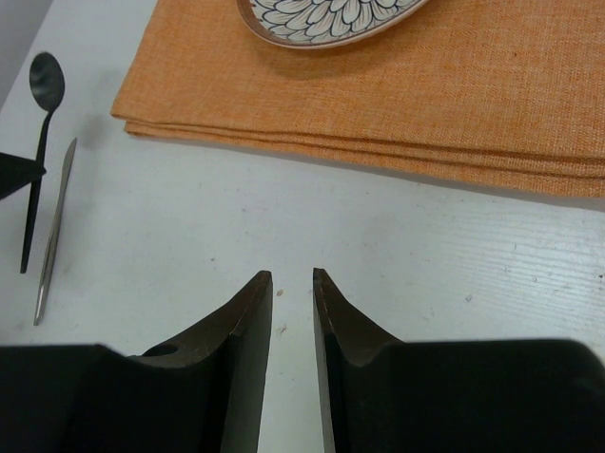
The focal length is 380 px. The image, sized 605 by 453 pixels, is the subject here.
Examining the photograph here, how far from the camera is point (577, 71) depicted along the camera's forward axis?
22.1cm

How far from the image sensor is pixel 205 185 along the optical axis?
13.31 inches

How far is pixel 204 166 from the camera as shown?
34.6 centimetres

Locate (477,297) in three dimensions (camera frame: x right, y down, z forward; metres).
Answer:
(0.105, 0.043, 0.224)

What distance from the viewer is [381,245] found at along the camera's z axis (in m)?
0.26

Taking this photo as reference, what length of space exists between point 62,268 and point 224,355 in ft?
1.29

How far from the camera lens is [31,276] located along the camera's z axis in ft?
1.33

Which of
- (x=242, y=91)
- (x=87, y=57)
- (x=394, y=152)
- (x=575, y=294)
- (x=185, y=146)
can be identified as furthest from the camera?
(x=87, y=57)

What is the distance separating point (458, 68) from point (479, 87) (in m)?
0.02

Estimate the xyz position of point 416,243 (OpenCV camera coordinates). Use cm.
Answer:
(7.5, 1.1, 24.8)

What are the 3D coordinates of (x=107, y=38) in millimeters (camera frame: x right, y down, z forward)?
(-250, -241, 480)

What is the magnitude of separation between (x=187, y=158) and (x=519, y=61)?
0.28 meters

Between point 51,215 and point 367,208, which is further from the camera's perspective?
point 51,215

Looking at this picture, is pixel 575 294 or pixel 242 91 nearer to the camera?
pixel 575 294

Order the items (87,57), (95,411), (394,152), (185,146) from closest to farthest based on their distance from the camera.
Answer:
1. (95,411)
2. (394,152)
3. (185,146)
4. (87,57)

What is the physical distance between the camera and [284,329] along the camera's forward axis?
0.883 ft

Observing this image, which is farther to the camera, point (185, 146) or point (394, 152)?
point (185, 146)

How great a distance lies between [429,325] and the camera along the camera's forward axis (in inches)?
9.09

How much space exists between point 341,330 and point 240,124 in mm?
258

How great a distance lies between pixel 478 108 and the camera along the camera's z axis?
23.8cm

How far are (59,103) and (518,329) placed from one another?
1.351 feet

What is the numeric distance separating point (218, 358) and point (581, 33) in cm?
28.2

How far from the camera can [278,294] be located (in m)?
0.28
